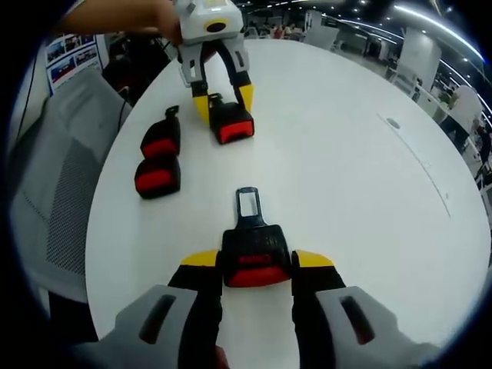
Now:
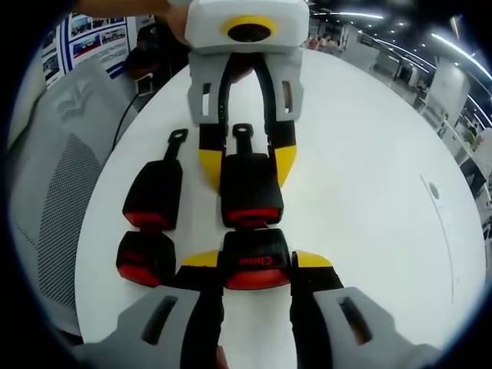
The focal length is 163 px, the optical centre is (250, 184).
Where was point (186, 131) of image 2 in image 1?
[177, 106]
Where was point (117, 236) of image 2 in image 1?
[131, 177]
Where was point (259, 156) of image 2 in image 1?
[230, 104]
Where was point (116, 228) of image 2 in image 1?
[130, 173]
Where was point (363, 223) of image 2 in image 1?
[319, 140]
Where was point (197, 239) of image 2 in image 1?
[195, 159]
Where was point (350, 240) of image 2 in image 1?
[309, 149]
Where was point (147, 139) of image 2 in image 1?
[147, 119]
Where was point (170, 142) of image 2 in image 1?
[167, 115]
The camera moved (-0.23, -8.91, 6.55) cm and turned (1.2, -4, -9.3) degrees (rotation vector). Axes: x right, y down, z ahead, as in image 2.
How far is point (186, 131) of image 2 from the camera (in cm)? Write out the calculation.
Match in image 1: (177, 106)
Lens distortion: too large to triangulate
Depth ≈ 22.2 cm
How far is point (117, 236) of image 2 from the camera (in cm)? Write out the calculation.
Match in image 1: (131, 177)
Lens distortion: too large to triangulate
Depth ≈ 12.9 cm
